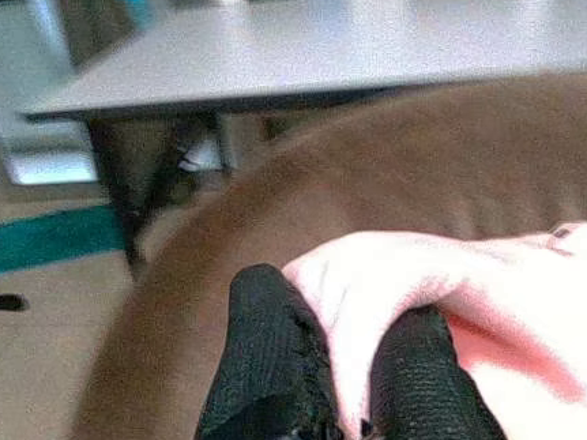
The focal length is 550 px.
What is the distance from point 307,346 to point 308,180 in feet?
1.320

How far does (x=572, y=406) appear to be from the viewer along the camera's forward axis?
0.104 metres

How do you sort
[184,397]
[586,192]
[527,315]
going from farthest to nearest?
[586,192] → [184,397] → [527,315]

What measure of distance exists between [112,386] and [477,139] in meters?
0.355

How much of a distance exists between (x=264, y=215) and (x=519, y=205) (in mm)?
218

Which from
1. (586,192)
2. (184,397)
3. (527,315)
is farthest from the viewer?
(586,192)

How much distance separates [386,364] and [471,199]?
428mm

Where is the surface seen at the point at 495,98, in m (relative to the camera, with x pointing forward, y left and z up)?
(0.501, -0.182, 0.109)

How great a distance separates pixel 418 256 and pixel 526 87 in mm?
484

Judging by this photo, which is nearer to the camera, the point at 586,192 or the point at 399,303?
the point at 399,303

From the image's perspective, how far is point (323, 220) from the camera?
45.2 cm

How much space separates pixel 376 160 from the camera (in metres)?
0.475

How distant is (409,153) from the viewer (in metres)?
0.477

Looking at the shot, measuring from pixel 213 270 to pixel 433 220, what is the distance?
0.192m

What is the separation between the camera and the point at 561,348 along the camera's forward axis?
0.341ft

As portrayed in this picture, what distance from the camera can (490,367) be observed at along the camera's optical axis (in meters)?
0.102

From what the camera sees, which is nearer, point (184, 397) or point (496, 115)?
point (184, 397)

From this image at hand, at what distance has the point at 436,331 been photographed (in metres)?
0.073

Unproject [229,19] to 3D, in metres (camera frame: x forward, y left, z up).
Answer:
(0.987, 0.114, 0.356)

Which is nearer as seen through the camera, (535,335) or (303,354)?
(303,354)

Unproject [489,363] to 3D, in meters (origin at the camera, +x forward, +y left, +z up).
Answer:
(0.103, -0.037, -0.027)

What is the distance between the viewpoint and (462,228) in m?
0.468

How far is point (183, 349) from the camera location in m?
0.372
